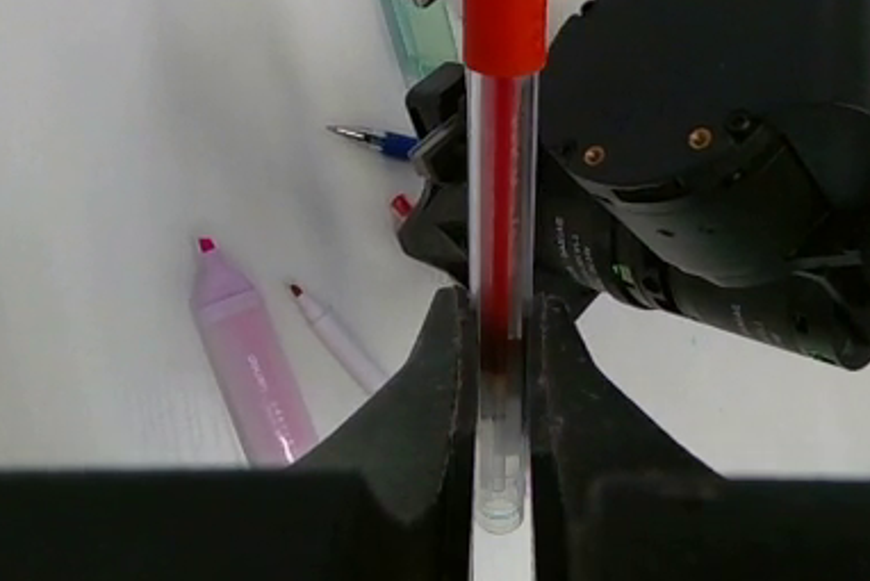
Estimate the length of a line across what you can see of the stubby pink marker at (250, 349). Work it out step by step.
True size: about 2.4 cm
Endpoints: (213, 364), (277, 340)
Size in pixels = sqrt((277 - 213)^2 + (364 - 340)^2) = 68 px
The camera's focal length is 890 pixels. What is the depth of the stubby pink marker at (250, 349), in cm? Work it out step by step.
Depth = focal length * true size / size in pixels = 890 * 2.4 / 68 = 31.4 cm
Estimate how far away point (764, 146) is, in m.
0.159
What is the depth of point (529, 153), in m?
0.116
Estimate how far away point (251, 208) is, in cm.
35.4
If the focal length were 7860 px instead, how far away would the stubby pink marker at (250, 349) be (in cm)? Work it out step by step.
Depth = focal length * true size / size in pixels = 7860 * 2.4 / 68 = 277.4 cm
